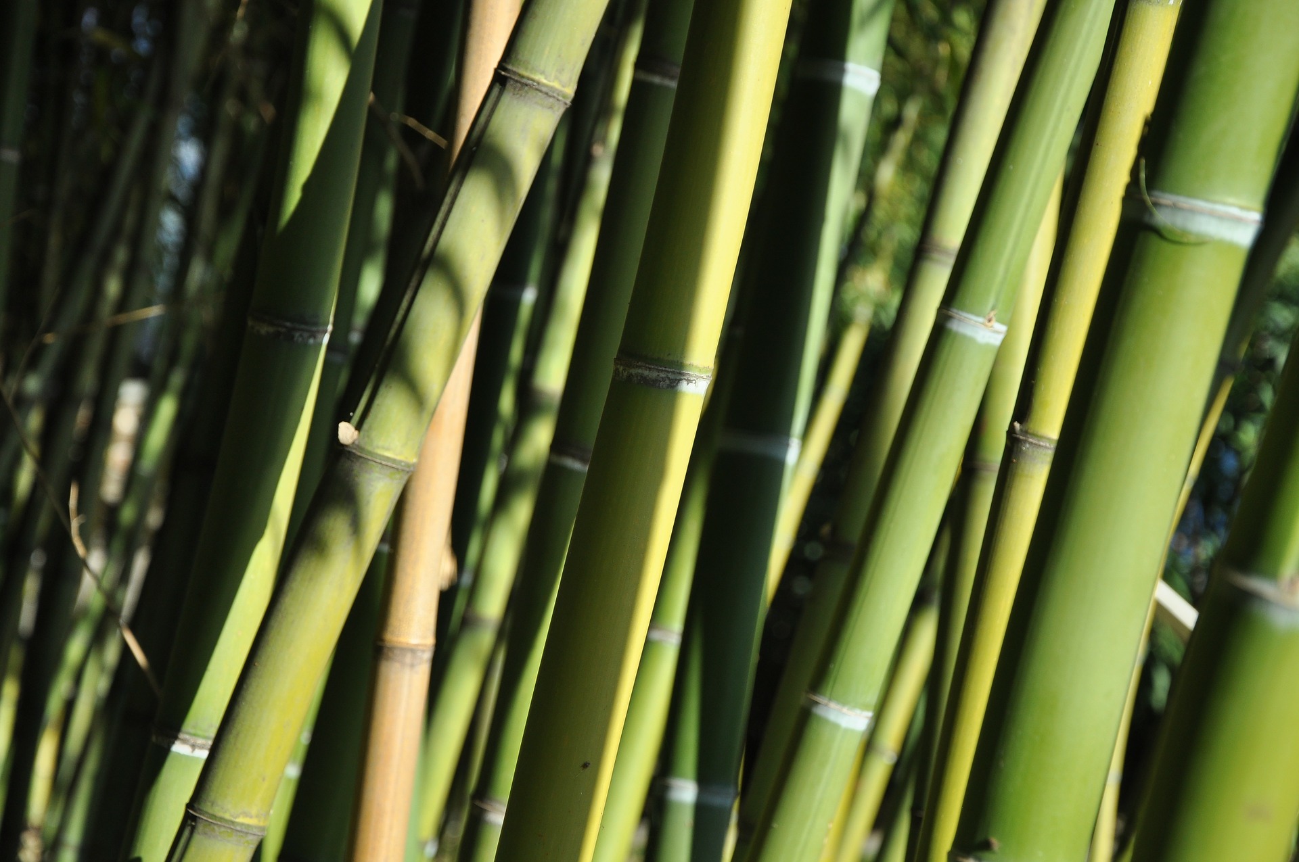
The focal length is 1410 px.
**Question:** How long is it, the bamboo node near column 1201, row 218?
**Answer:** 0.062 meters

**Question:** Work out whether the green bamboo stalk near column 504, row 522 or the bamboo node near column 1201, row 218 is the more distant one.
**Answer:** the green bamboo stalk

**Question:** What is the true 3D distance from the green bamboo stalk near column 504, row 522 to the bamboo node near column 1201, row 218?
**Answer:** 0.755 meters

